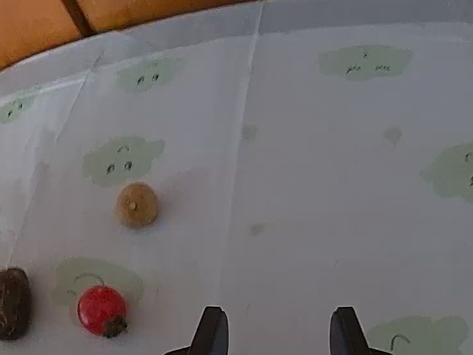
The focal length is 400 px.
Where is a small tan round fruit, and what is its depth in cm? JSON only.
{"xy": [137, 202], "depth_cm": 22.3}
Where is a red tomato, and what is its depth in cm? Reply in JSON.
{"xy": [101, 308], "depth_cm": 18.9}
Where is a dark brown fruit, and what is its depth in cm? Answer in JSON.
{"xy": [4, 296], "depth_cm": 19.7}
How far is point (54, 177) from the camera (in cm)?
27.3
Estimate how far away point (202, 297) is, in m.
0.204
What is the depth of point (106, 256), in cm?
22.8
